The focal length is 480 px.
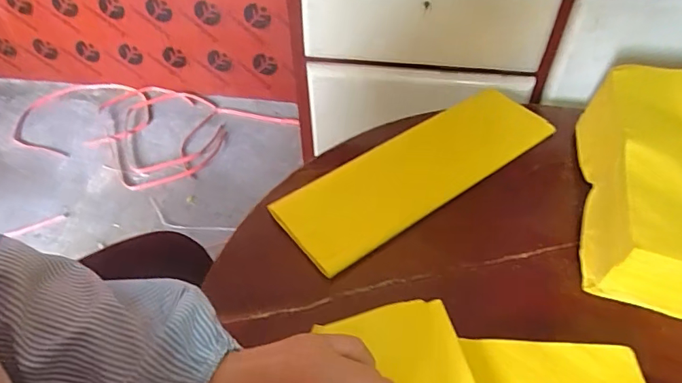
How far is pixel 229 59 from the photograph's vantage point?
1360mm

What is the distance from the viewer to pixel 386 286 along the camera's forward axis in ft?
1.510

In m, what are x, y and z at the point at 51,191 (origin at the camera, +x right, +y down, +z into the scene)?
(-0.726, -0.001, 1.200)

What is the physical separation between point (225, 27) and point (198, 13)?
78 millimetres

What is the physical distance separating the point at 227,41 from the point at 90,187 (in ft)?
1.730

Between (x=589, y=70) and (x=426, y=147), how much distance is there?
0.285 m

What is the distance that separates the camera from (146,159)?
1325mm

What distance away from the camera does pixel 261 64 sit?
135.4 cm

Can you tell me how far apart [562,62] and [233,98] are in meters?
1.005

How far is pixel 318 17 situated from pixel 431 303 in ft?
1.444

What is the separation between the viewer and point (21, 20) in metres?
1.359

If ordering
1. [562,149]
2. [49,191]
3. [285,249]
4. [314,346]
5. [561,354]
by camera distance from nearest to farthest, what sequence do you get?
[314,346] → [561,354] → [285,249] → [562,149] → [49,191]

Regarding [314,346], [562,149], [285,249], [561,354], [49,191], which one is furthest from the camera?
[49,191]

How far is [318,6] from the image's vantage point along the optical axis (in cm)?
65.2

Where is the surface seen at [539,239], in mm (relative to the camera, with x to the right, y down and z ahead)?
(206, 50, 496)

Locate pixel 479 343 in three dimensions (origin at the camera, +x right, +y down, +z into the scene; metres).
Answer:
(0.117, 0.128, 0.402)

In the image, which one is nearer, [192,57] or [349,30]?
[349,30]

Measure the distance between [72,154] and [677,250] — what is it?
54.35 inches

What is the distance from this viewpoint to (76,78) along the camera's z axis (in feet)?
4.901

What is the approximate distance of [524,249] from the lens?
0.489 m

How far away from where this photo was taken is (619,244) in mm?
391

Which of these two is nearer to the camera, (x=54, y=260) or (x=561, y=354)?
(x=54, y=260)

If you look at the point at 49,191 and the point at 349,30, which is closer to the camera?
the point at 349,30
